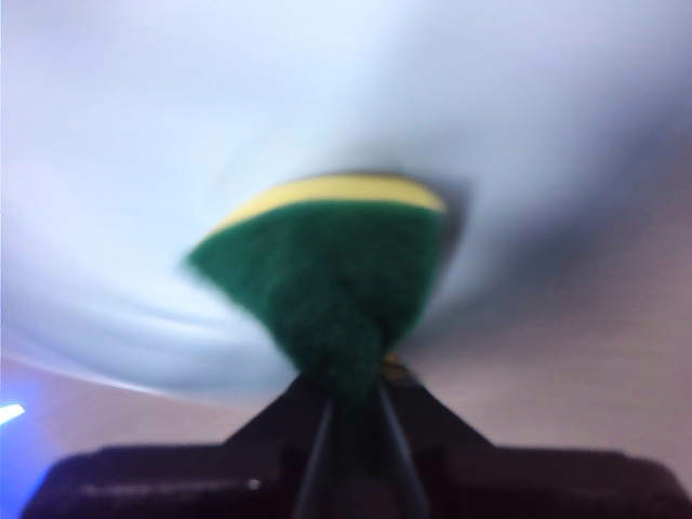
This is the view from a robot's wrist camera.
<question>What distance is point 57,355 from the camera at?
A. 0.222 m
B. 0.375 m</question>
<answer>A</answer>
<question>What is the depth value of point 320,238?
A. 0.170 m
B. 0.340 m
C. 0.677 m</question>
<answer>A</answer>
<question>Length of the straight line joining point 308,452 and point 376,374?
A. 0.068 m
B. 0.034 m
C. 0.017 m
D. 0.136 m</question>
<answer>B</answer>
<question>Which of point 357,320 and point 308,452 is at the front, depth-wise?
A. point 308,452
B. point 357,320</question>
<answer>A</answer>
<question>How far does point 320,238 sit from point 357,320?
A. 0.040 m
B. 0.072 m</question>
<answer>A</answer>
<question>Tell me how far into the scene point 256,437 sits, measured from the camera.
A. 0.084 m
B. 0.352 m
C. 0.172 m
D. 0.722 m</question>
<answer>A</answer>
